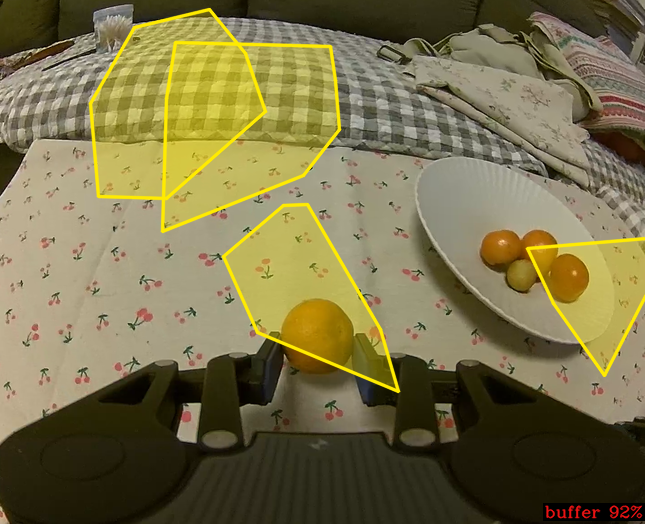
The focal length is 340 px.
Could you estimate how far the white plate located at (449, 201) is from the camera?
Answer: 28.3 centimeters
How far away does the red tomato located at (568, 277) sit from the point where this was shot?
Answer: 21.9 centimeters
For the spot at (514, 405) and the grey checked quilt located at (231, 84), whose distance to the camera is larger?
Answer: the grey checked quilt located at (231, 84)
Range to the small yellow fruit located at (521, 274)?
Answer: 23.7 centimeters
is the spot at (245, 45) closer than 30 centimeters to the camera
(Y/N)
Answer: N
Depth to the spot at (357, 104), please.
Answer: 35.3 centimeters
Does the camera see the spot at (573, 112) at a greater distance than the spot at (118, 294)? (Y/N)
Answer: Y
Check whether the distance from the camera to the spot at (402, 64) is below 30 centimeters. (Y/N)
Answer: N
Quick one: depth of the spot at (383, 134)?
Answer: 34.8 centimeters
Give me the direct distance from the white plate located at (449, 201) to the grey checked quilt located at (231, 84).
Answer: 26.2 centimeters
